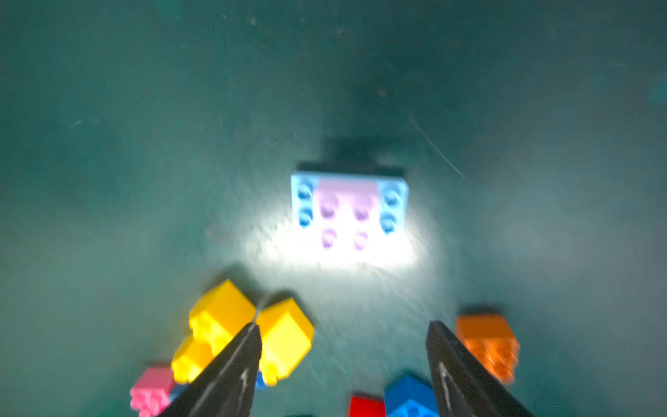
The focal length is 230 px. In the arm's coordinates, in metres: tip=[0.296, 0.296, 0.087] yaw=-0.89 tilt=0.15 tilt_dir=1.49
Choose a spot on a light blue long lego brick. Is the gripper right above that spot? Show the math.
Light blue long lego brick: pixel (392, 186)
Where the gripper would land: (348, 248)
Offset right in the image ≈ 0.024 m
Offset up in the image ≈ 0.045 m
Image right, in the arm's axes = (cos(yaw), sin(yaw)) = (cos(-0.89), sin(-0.89)) = (0.629, -0.777)
Image up, in the arm's axes = (-sin(yaw), cos(yaw)) = (0.777, 0.629)
Move = offset right × image right + offset up × image up = 0.024 × (0.629, -0.777) + 0.045 × (0.777, 0.629) = (0.050, 0.010) m
New position = tip + move = (0.296, 0.296) + (0.050, 0.010) = (0.346, 0.306) m
Distance to move = √(0.050² + 0.010²) = 0.051 m
Lined up (within 0.02 m)? 0.051 ≥ 0.02, so no
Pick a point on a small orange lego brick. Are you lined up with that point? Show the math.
Small orange lego brick: pixel (485, 333)
Where the gripper would land: (348, 248)
Offset right in the image ≈ 0.095 m
Offset up in the image ≈ -0.050 m
Image right, in the arm's axes = (cos(yaw), sin(yaw)) = (cos(-0.89), sin(-0.89)) = (0.629, -0.777)
Image up, in the arm's axes = (-sin(yaw), cos(yaw)) = (0.777, 0.629)
Move = offset right × image right + offset up × image up = 0.095 × (0.629, -0.777) + (-0.050) × (0.777, 0.629) = (0.021, -0.105) m
New position = tip + move = (0.296, 0.296) + (0.021, -0.105) = (0.317, 0.191) m
Distance to move = √(0.021² + (-0.105)²) = 0.107 m
Lined up (within 0.02 m)? 0.107 ≥ 0.02, so no
